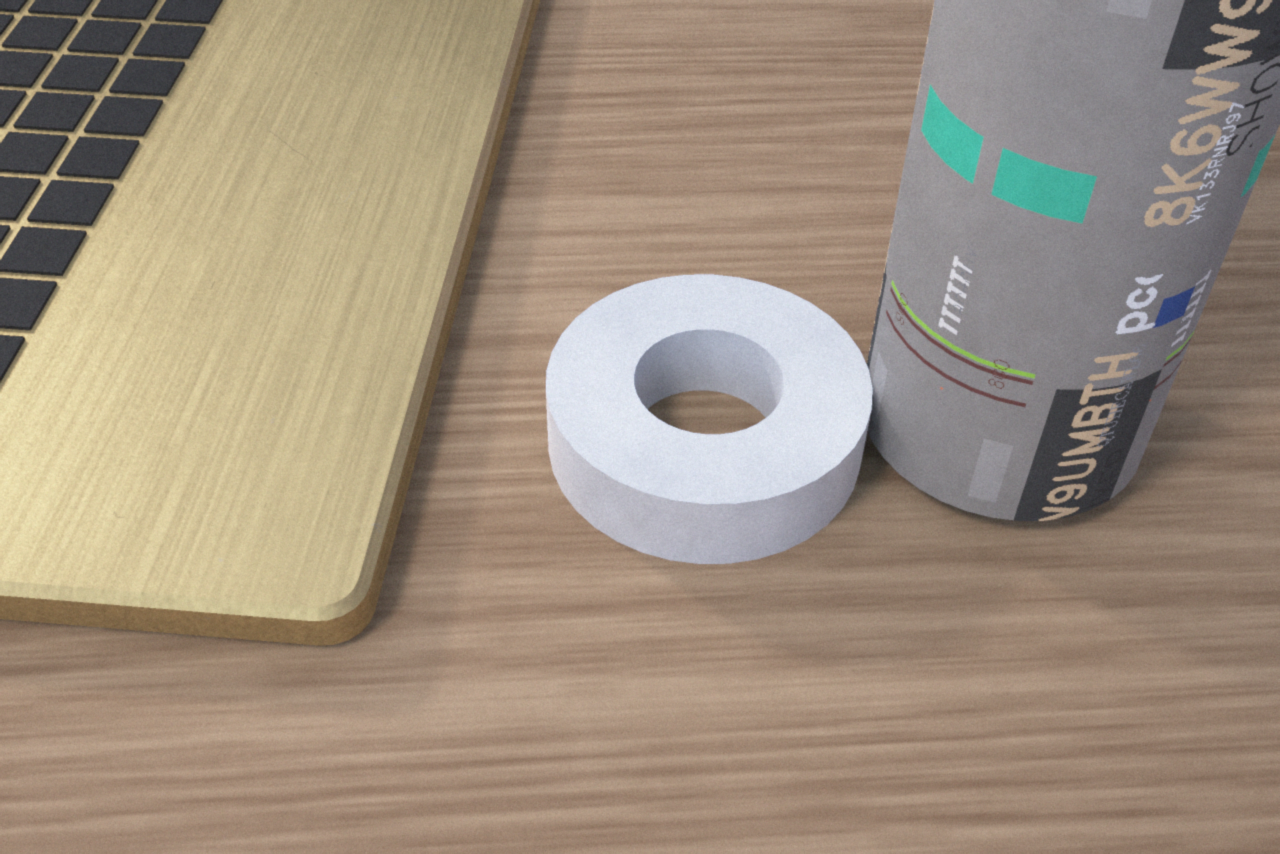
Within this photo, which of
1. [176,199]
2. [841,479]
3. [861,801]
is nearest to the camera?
[861,801]

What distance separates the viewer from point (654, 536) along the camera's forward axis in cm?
28.1

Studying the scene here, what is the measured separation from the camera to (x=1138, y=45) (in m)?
0.207

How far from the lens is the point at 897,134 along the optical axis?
1.283ft

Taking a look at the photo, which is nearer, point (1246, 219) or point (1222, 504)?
point (1222, 504)

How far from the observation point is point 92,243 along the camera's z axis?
333mm

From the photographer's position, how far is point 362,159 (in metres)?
0.359

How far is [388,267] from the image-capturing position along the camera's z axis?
1.079ft

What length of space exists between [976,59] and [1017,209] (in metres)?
0.026

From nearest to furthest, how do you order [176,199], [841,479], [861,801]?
[861,801] → [841,479] → [176,199]

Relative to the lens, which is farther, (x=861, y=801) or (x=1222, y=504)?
(x=1222, y=504)

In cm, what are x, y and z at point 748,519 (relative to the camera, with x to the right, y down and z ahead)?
(2.2, 1.8, 27.5)

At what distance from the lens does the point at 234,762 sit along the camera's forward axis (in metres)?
0.251

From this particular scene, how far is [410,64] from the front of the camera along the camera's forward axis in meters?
0.390

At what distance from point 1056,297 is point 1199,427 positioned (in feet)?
0.300

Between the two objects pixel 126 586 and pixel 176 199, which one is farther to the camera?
pixel 176 199

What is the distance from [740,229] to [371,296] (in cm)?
9.9

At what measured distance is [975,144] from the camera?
233 mm

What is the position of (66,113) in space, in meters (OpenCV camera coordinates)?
(-0.153, -0.084, 0.369)

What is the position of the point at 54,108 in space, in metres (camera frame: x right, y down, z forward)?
(-0.157, -0.085, 0.371)

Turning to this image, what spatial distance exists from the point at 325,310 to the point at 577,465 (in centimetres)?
7.8

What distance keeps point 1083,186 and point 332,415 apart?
15.9 cm

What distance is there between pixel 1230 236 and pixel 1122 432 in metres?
0.044
